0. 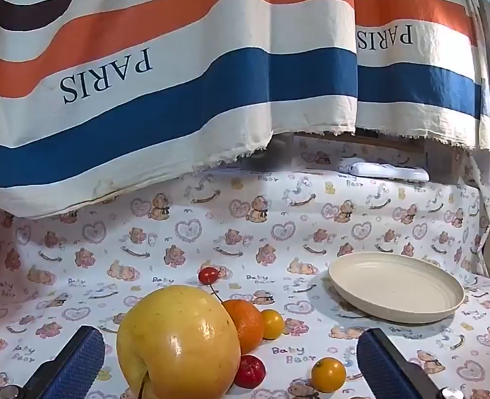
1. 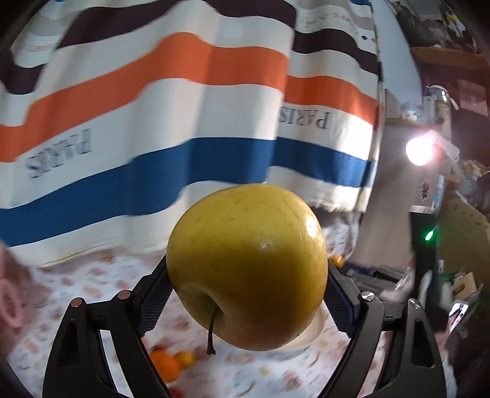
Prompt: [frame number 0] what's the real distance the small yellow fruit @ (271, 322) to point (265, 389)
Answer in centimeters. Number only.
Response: 7.3

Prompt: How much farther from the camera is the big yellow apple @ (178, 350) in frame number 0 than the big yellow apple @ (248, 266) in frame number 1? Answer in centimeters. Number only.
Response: 8.0

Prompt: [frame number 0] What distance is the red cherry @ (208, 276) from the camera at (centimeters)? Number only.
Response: 38.3

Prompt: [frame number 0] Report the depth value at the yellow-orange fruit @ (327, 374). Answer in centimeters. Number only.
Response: 18.9

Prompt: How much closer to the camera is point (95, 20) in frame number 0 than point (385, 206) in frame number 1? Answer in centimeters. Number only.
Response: 10.4

